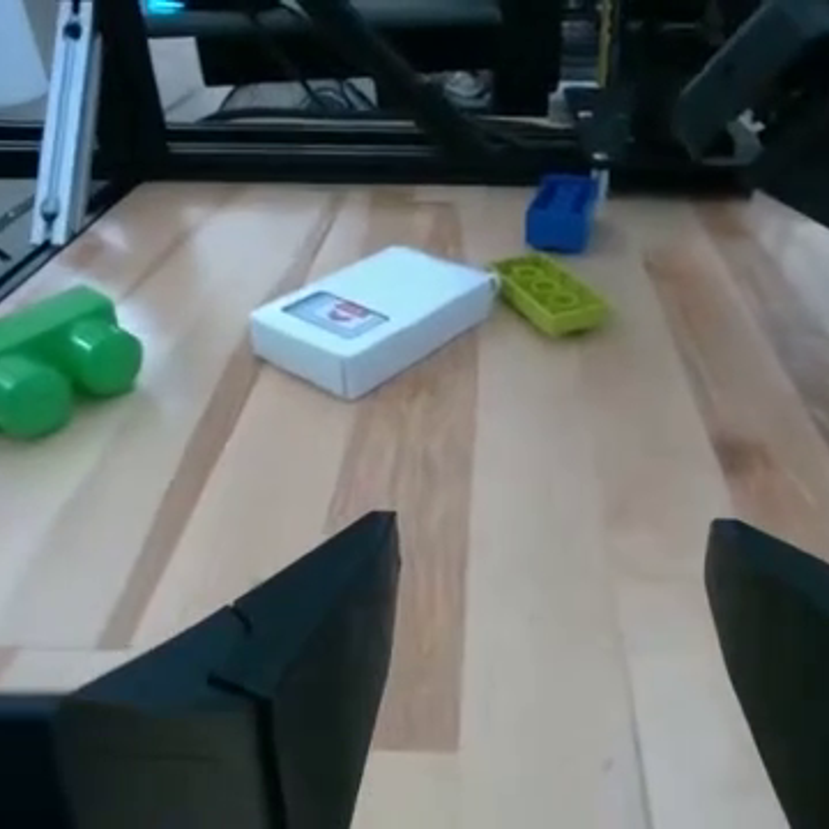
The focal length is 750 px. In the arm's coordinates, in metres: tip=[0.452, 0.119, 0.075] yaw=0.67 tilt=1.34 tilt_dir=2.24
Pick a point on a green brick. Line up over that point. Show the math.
Green brick: at (51, 355)
Spot straight below the gripper: below the image
Gap right in the image: about -0.173 m
Gap up in the image: about 0.165 m
Image right, in the arm's axes = (cos(yaw), sin(yaw)) = (cos(0.67), sin(0.67)) = (0.784, 0.621)
Image up, in the arm's axes = (-sin(yaw), cos(yaw)) = (-0.621, 0.784)
Move = gap right * image right + gap up * image up = -0.173 * (0.784, 0.621) + 0.165 * (-0.621, 0.784) = (-0.238, 0.022) m
Goal = tip + move = (0.452, 0.119) + (-0.238, 0.022) = (0.214, 0.141) m
Length of the move = sqrt((-0.238)^2 + 0.022^2) = 0.239 m
Lined up before moving (within 0.02 m)? 0.239 >= 0.02, so no
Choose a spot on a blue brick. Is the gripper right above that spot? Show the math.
Blue brick: at (563, 206)
Spot straight below the gripper: below the image
Gap right in the image: about 0.034 m
Gap up in the image: about 0.333 m
Image right, in the arm's axes = (cos(yaw), sin(yaw)) = (cos(0.67), sin(0.67)) = (0.784, 0.621)
Image up, in the arm's axes = (-sin(yaw), cos(yaw)) = (-0.621, 0.784)
Move = gap right * image right + gap up * image up = 0.034 * (0.784, 0.621) + 0.333 * (-0.621, 0.784) = (-0.180, 0.282) m
Goal = tip + move = (0.452, 0.119) + (-0.180, 0.282) = (0.272, 0.401) m
Length of the move = sqrt((-0.180)^2 + 0.282^2) = 0.335 m
Lined up (within 0.02 m)? 0.335 >= 0.02, so no
